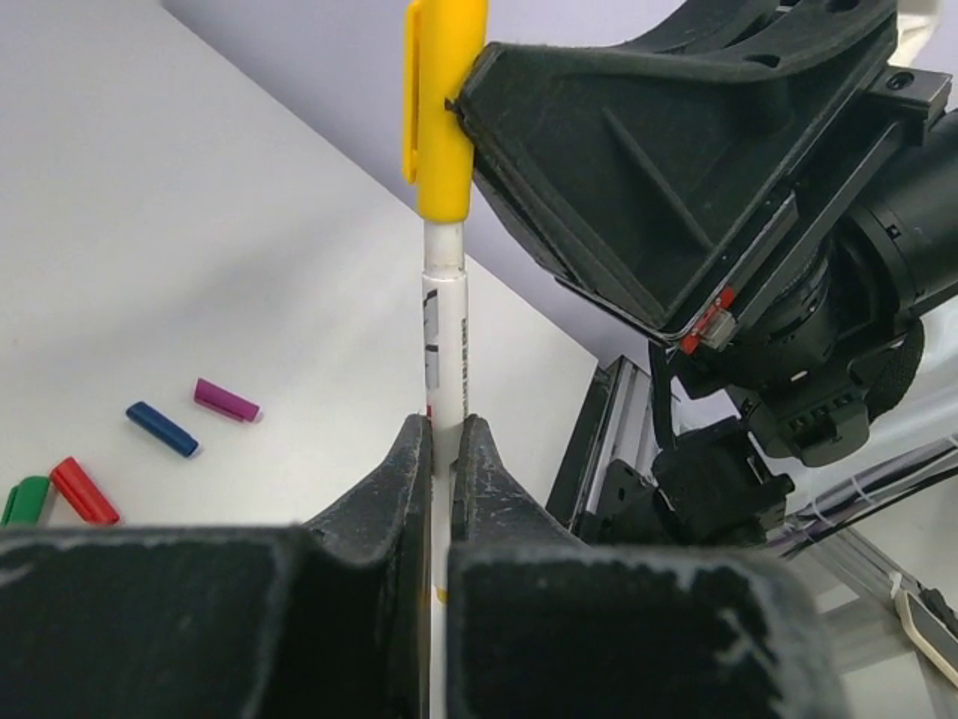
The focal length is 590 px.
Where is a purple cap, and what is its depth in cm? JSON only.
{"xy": [207, 396], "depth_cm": 36.3}
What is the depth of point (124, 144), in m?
0.481
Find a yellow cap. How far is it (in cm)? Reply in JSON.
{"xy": [443, 29], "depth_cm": 10.1}
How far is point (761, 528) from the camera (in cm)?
37.7
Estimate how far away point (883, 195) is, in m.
0.199
